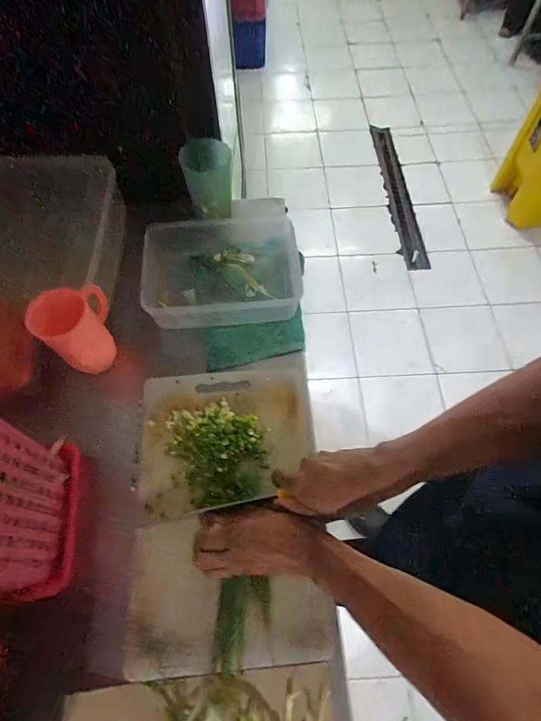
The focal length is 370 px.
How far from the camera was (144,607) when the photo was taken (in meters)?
0.428

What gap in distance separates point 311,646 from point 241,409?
11.28 inches

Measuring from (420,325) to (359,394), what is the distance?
46.4 cm

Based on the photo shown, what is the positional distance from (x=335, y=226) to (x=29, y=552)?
73.91 inches

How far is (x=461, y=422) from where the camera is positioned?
0.369 metres

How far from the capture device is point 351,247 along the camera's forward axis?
2181 mm

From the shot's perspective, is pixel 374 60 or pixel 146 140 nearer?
pixel 146 140

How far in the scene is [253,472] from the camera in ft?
1.594

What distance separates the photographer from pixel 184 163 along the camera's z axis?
56.8cm

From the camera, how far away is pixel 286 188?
1739mm

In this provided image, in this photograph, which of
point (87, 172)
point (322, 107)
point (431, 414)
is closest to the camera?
point (87, 172)

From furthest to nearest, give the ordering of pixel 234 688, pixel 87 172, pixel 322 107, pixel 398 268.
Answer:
pixel 322 107 → pixel 398 268 → pixel 87 172 → pixel 234 688

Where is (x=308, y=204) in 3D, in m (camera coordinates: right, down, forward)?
(0.173, -0.719, 1.706)

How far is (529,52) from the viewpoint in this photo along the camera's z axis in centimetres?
201.6

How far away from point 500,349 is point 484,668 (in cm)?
174.7

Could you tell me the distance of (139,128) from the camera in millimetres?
526

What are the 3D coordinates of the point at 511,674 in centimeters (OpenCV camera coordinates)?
(15.1, 19.7, 23.3)

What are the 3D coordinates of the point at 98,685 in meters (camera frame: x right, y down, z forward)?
(-0.185, 0.351, 0.400)

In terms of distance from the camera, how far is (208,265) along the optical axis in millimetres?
613

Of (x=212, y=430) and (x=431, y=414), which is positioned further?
(x=431, y=414)

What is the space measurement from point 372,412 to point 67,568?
3.875ft

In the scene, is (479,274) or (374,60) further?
(374,60)

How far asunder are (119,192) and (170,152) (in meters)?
0.097
